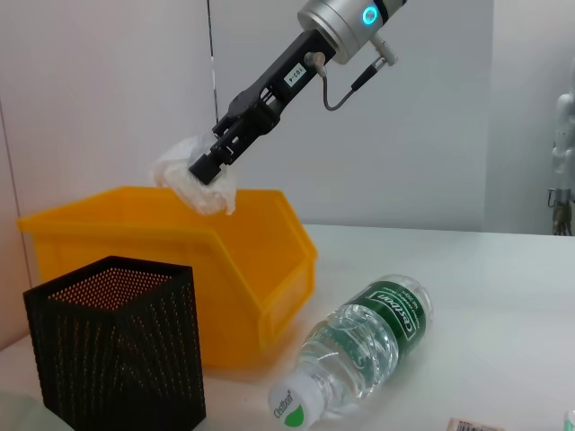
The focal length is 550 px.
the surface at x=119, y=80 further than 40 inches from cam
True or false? False.
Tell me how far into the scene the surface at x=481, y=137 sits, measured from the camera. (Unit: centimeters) Maybe 75.4 centimeters.
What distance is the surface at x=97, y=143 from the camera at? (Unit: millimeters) It's roughly 607 millimeters from the lens.
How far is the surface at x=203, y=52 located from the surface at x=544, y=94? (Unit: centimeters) They're about 190.1 centimeters apart.
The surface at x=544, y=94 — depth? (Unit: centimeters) It's about 227.2 centimeters away.
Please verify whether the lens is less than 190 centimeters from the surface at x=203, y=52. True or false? True.
